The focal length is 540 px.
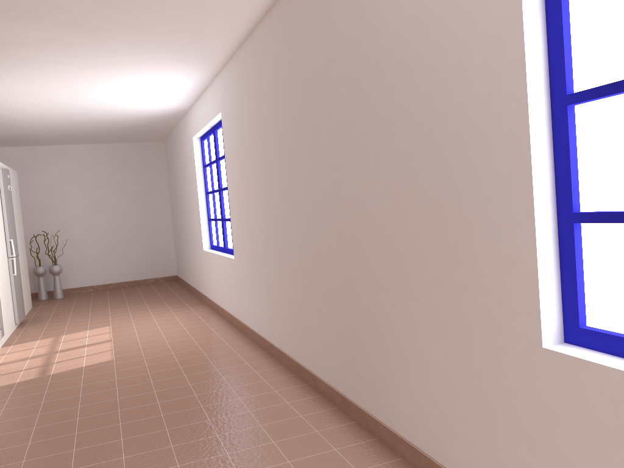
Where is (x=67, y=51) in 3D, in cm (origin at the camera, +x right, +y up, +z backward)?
(-186, 139, -412)

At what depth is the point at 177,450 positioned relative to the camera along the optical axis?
9.01 feet

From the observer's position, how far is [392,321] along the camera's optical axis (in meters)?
2.45

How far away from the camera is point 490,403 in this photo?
73.1 inches

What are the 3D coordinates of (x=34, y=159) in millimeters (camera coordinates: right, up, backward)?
(-4549, 1223, -8856)

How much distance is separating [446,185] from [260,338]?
3016 millimetres

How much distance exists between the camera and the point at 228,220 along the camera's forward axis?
5.81 metres

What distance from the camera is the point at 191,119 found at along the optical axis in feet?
22.4

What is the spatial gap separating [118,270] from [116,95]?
4383 millimetres

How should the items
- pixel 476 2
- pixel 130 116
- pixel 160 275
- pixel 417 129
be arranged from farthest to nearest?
pixel 160 275 > pixel 130 116 > pixel 417 129 > pixel 476 2

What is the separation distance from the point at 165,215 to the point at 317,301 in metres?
6.91

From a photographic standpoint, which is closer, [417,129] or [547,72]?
[547,72]

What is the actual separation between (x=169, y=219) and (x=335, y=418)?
7313mm

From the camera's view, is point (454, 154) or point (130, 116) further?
point (130, 116)

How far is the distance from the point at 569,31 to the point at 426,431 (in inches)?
63.1

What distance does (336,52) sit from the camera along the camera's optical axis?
2720 millimetres

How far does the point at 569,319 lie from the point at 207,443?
1.95m

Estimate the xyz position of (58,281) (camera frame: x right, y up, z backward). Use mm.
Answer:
(-4068, -759, -8681)

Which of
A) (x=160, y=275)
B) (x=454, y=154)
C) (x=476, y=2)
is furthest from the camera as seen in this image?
(x=160, y=275)

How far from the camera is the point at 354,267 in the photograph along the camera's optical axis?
109 inches

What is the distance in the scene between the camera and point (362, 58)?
2.47 meters

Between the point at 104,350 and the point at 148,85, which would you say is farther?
the point at 148,85

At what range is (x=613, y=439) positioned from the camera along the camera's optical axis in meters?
1.40
